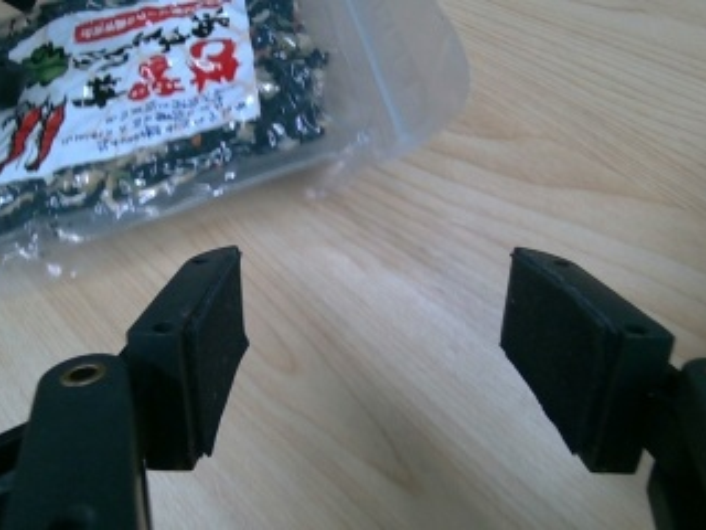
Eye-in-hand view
Input: How much distance separates the camera from the spot at pixel <292, 259>?
Output: Approx. 6.8 inches
Input: What's the distance to the spot at pixel <702, 246> from the camera position?
Output: Approx. 6.6 inches
Input: Checking: how far is the spot at pixel <431, 303> from my camera right now?
Output: Approx. 6.3 inches
Input: Estimate the camera's range to the spot at pixel <237, 414>.
Output: Approx. 5.8 inches
Input: please estimate depth for the spot at pixel <137, 62>
Output: Approx. 7.9 inches
Input: What's the distance from my viewpoint to the spot at pixel <347, 210>?
Output: Approx. 7.1 inches
Input: How far away from the viewer does the spot at pixel <583, 341> sit?
Output: Approx. 3.0 inches
Input: Find the real distance, not the image one, between the spot at pixel <292, 259> and the spot at pixel <237, 414>.
Output: Approx. 2.2 inches
